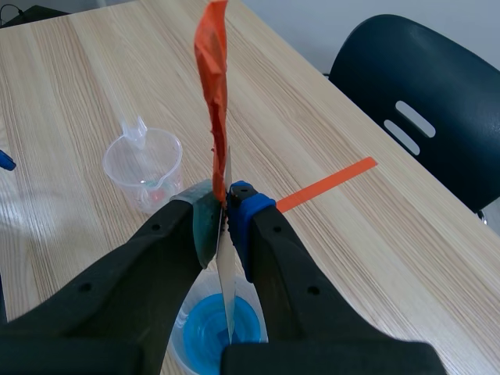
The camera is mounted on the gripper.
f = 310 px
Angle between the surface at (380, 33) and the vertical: 44°
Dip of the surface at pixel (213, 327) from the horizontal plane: 9°
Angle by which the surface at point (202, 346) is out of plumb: 78°
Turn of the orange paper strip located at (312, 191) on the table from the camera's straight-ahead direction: 58°
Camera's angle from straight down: 32°
